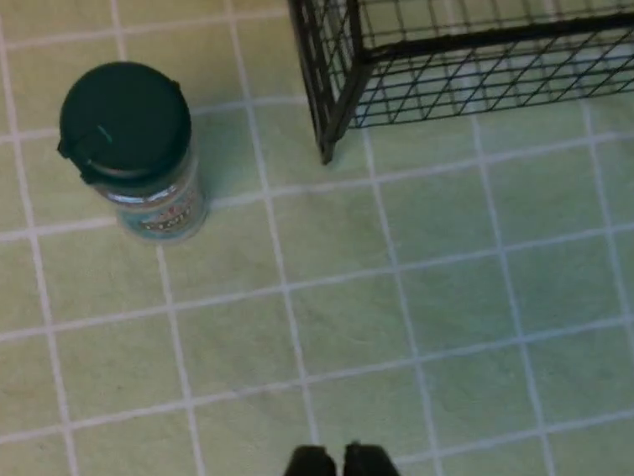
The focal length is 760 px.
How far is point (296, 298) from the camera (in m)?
0.313
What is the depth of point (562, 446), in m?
0.318
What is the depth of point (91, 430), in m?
0.301
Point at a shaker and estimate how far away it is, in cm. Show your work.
Position in the image: (141, 156)
Endpoints: (72, 163), (194, 142)
Apparent size = sqrt((194 - 72)^2 + (163 - 142)^2) = 124 px
Actual size: about 3.4 cm
Depth = focal length * actual size / apparent size = 760 * 3.4 / 124 = 20.8 cm
